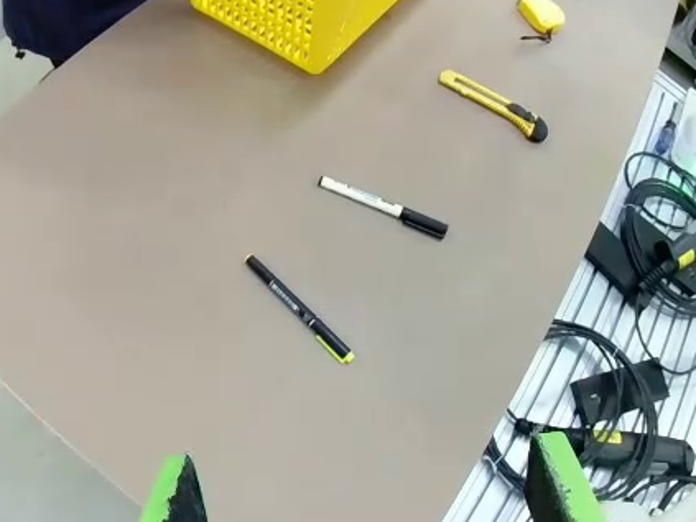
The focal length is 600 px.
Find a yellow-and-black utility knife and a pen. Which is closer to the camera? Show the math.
Yellow-and-black utility knife: pixel (532, 127), depth ≈ 66.1 cm
Pen: pixel (298, 308), depth ≈ 53.1 cm
Depths: 53.1 < 66.1
Closer to the camera: pen
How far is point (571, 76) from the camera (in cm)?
72.7
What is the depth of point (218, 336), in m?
0.52
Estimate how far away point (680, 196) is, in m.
0.86
